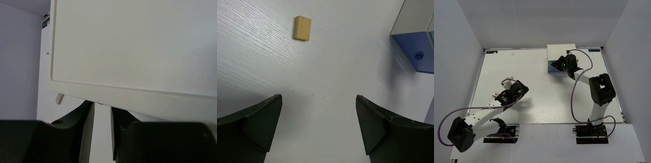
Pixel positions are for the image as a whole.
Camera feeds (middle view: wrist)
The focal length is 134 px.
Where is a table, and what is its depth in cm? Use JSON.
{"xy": [328, 68], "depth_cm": 25.6}
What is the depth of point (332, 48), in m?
0.251
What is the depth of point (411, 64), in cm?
44.8
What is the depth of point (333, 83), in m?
0.269
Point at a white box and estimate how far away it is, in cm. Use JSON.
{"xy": [417, 15], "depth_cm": 31.1}
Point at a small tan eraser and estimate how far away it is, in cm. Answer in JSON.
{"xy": [302, 28], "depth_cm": 19.9}
